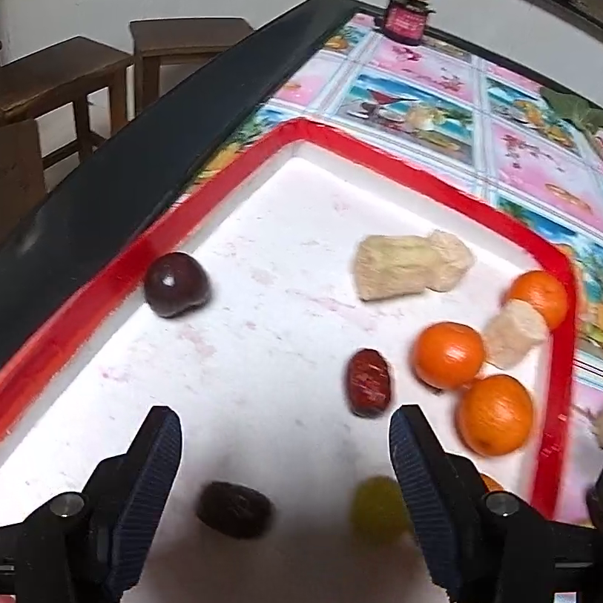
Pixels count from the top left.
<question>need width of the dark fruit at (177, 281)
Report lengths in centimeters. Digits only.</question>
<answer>2.8</answer>
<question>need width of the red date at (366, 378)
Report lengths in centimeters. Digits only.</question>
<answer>1.9</answer>
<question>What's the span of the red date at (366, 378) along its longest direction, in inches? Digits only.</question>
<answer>1.1</answer>
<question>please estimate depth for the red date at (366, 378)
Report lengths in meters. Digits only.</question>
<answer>0.182</answer>
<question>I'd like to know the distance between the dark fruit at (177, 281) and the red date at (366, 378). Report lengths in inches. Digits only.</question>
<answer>3.5</answer>
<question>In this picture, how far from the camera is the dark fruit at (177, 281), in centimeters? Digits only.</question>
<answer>19.2</answer>
